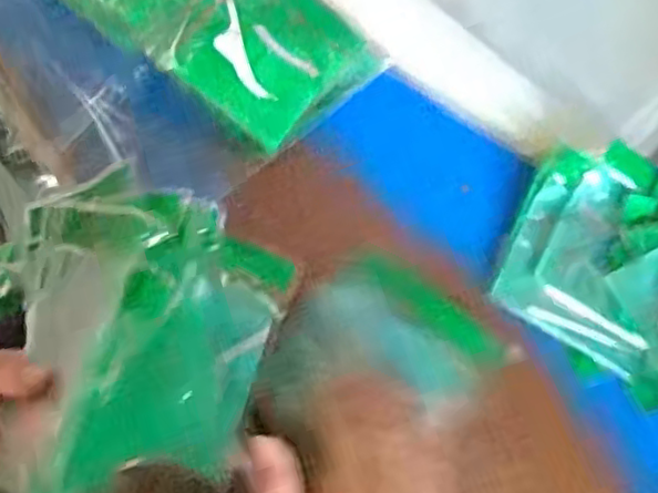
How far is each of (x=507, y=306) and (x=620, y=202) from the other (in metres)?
0.115

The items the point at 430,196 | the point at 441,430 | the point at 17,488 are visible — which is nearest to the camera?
the point at 17,488

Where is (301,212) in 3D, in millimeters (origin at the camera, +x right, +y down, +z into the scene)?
(-21, -26, 503)

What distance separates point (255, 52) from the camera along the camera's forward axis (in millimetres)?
517

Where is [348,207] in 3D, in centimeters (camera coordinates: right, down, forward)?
(1.2, -3.0, 51.1)

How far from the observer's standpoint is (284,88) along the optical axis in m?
0.518

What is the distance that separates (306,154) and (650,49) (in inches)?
15.11

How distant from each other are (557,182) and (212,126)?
0.833 feet

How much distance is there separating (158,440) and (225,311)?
76 millimetres

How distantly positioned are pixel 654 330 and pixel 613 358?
0.033m

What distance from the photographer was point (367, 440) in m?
0.413

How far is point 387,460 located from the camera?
410mm

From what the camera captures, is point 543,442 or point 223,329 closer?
point 223,329

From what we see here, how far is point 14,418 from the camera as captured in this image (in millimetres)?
393

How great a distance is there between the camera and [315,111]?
52.6 cm

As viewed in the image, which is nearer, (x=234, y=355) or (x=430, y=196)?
(x=234, y=355)

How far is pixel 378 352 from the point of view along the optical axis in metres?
0.464

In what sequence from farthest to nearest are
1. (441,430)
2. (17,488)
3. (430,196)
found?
1. (430,196)
2. (441,430)
3. (17,488)

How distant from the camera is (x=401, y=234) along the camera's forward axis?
1.689ft

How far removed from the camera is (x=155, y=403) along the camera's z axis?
387mm

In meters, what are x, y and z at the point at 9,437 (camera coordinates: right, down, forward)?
(-0.179, 0.105, 0.394)

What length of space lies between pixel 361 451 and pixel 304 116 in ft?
0.778

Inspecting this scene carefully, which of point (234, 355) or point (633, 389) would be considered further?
point (633, 389)
